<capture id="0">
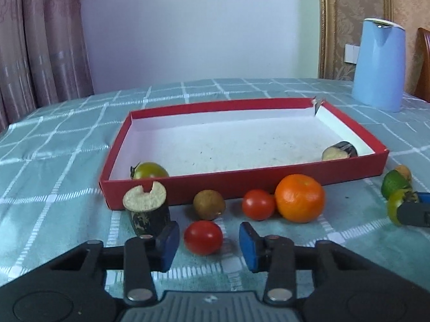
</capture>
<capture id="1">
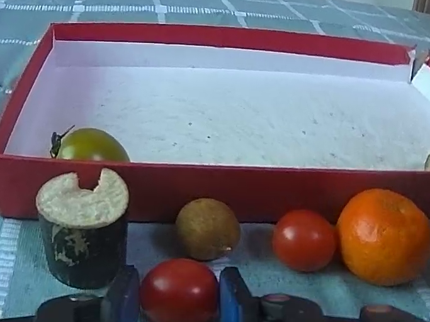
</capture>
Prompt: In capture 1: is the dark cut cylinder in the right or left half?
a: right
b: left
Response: b

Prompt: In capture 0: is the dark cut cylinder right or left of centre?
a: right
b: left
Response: b

